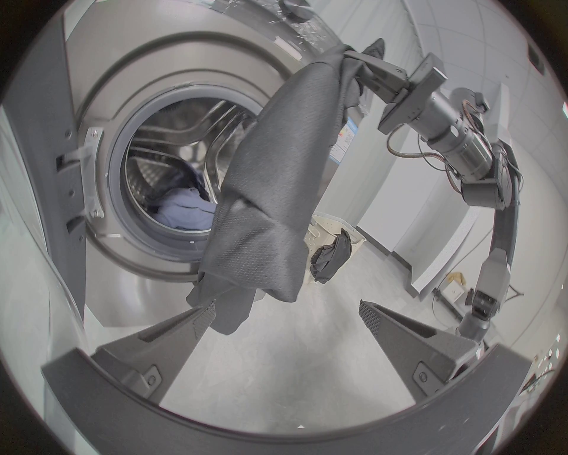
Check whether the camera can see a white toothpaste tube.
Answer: no
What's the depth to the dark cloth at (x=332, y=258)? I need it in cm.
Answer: 67.4 cm
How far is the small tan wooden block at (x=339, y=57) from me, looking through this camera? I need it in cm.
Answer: I can't find the small tan wooden block in this picture.
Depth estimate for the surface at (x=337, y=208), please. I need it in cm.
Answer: 175.0 cm
